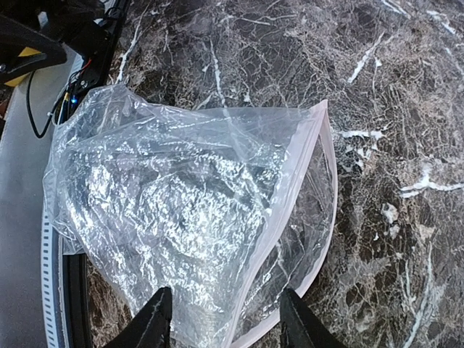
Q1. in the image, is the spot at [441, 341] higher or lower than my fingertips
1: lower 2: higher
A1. 1: lower

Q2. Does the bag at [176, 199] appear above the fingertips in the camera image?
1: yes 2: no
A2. 1: yes

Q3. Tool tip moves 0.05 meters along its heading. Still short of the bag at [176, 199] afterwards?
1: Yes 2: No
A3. 1: Yes

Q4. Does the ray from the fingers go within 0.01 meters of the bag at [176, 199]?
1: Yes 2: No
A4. 2: No

